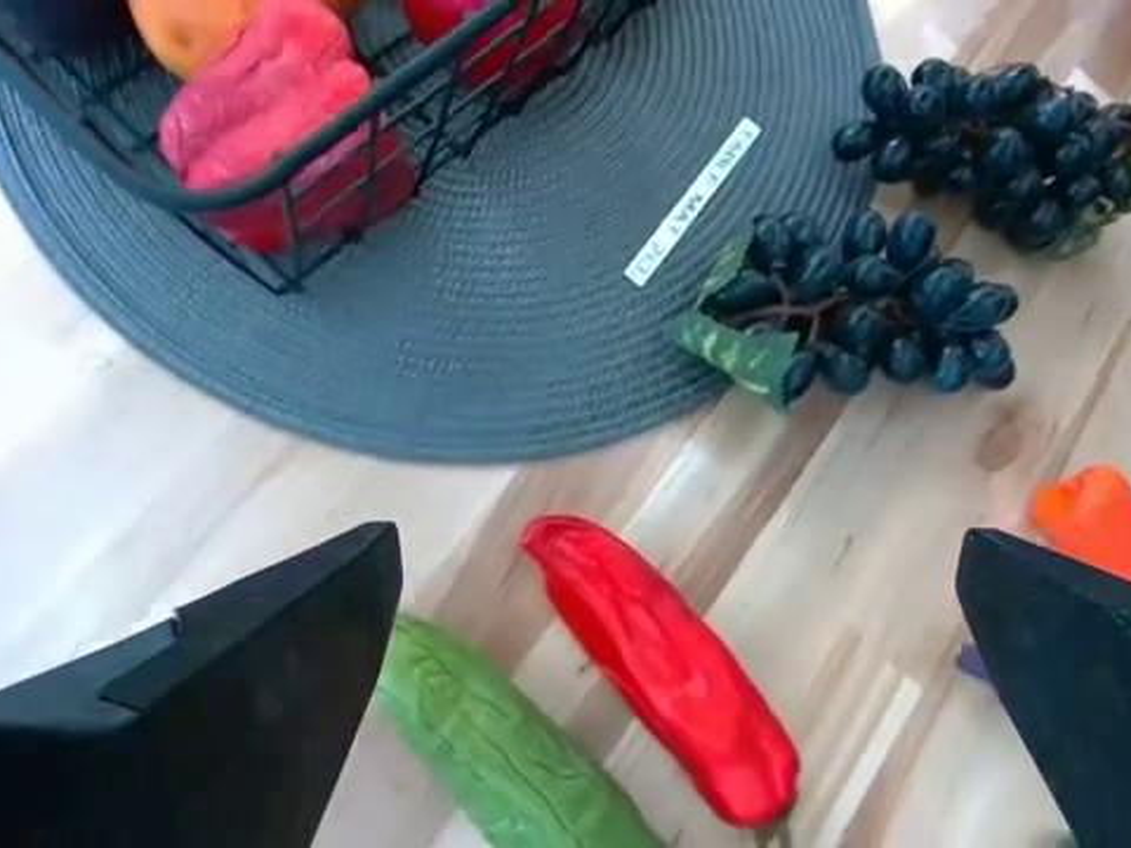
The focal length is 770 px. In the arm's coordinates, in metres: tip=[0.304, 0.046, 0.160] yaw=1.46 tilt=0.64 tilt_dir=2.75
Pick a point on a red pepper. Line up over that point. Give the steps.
Red pepper: pixel (658, 660)
Spot straight below the gripper: (563, 604)
Gap right in the image ≈ 0.031 m
Gap up in the image ≈ -0.018 m
Image right, in the arm's axes = (cos(yaw), sin(yaw)) = (cos(1.46), sin(1.46)) = (0.111, 0.994)
Image up, in the arm's axes = (-sin(yaw), cos(yaw)) = (-0.994, 0.111)
Move = gap right · image right + gap up · image up = 0.031 · (0.111, 0.994) + (-0.018) · (-0.994, 0.111) = (0.021, 0.029) m
Goal = tip + move = (0.304, 0.046) + (0.021, 0.029) = (0.325, 0.075) m
Distance to move = √(0.021² + 0.029²) = 0.036 m
Lined up already (within 0.02 m)? 0.036 ≥ 0.02, so no
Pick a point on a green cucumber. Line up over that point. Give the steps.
Green cucumber: pixel (505, 743)
Spot straight below the gripper: (563, 604)
Gap right in the image ≈ -0.019 m
Gap up in the image ≈ -0.041 m
Image right, in the arm's axes = (cos(yaw), sin(yaw)) = (cos(1.46), sin(1.46)) = (0.111, 0.994)
Image up, in the arm's axes = (-sin(yaw), cos(yaw)) = (-0.994, 0.111)
Move = gap right · image right + gap up · image up = -0.019 · (0.111, 0.994) + (-0.041) · (-0.994, 0.111) = (0.039, -0.023) m
Goal = tip + move = (0.304, 0.046) + (0.039, -0.023) = (0.343, 0.023) m
Distance to move = √(0.039² + (-0.023)²) = 0.045 m
Lined up already (within 0.02 m)? 0.045 ≥ 0.02, so no
